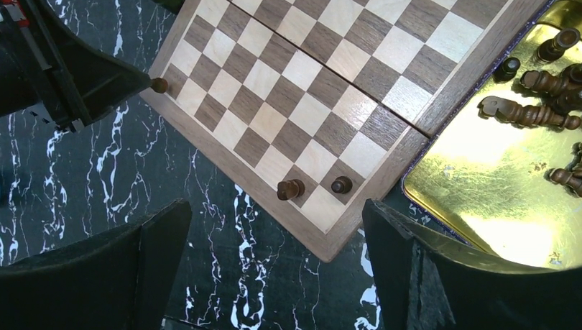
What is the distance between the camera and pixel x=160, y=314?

0.114 metres

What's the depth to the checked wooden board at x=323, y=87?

0.283 metres

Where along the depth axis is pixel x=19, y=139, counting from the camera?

0.487 metres

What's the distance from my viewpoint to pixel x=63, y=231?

0.454 metres

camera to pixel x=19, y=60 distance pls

0.200 metres

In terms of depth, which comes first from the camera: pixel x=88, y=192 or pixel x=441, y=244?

Pixel x=441, y=244

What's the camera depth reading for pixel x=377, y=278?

0.124 metres

